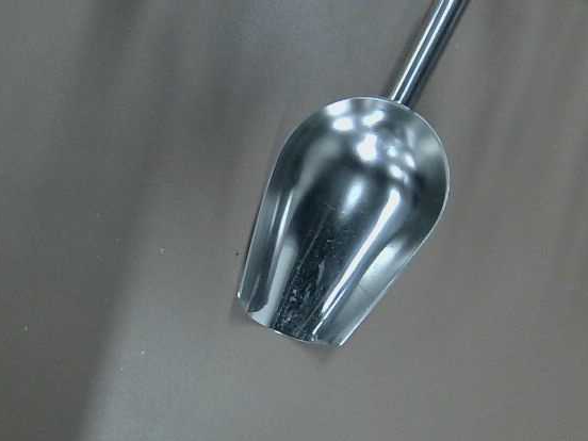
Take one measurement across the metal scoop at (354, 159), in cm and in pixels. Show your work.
Physical span ≈ 9.1 cm
Opposite edges: (290, 135), (446, 194)
Apparent span = √((446 − 290)² + (194 − 135)²) = 167 px
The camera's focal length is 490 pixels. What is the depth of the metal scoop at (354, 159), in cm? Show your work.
Distance = focal length × physical span ÷ apparent span = 490 × 9.1 ÷ 167 = 26.7 cm
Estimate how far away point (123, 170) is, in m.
0.294
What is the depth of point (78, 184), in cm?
29.2
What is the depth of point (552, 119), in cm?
31.9
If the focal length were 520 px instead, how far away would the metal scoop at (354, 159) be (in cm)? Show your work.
Distance = focal length × physical span ÷ apparent span = 520 × 9.1 ÷ 167 = 28.3 cm
